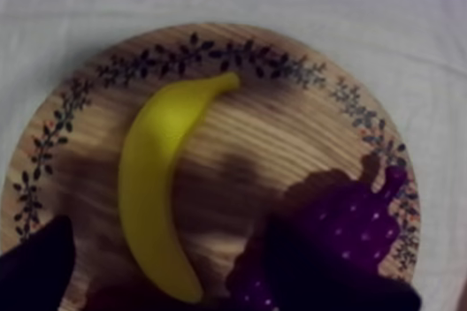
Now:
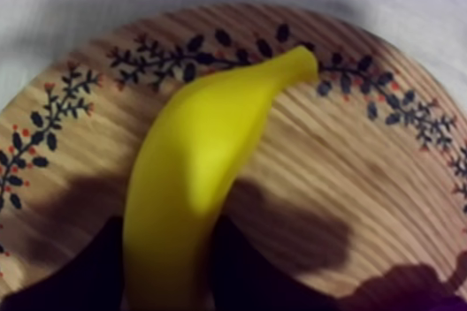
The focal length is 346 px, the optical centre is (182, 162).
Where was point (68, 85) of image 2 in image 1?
[74, 91]
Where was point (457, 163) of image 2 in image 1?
[335, 93]
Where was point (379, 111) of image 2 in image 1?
[264, 71]
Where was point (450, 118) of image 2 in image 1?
[320, 65]
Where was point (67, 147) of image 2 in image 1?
[79, 128]
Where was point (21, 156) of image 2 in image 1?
[50, 139]
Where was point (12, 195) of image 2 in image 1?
[46, 166]
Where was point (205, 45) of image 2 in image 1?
[150, 55]
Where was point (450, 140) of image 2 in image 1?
[324, 79]
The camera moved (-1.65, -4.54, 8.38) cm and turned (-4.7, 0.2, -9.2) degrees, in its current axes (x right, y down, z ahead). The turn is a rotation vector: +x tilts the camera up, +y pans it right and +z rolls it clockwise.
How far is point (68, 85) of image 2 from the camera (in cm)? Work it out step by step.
Same point in image 1: (74, 91)
Lens distortion: too large to triangulate
Depth by eye ≈ 13.0 cm
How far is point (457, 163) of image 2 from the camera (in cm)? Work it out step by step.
Same point in image 1: (335, 93)
Lens distortion: too large to triangulate
Depth by eye ≈ 11.7 cm
